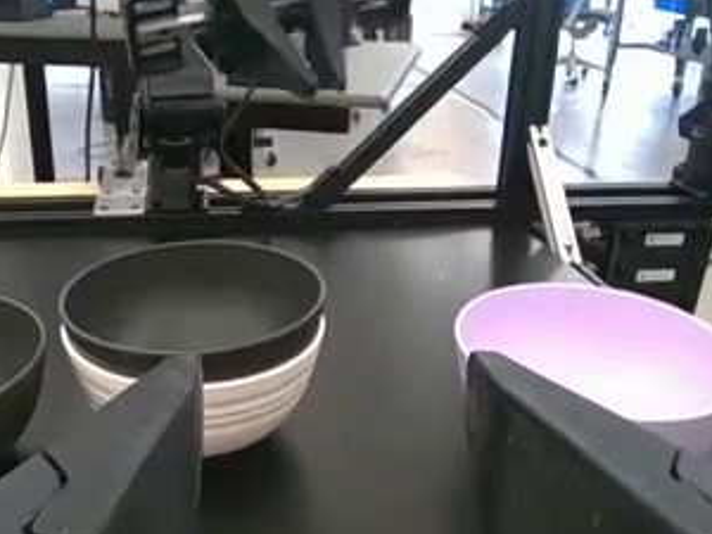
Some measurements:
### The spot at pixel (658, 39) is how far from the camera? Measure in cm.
544.2 cm

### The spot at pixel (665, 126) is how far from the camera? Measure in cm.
447.2 cm

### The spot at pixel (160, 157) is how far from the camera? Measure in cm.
76.4 cm

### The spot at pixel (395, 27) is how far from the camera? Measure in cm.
51.6 cm

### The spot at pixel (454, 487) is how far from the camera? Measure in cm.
44.2 cm

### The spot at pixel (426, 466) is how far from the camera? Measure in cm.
45.7 cm

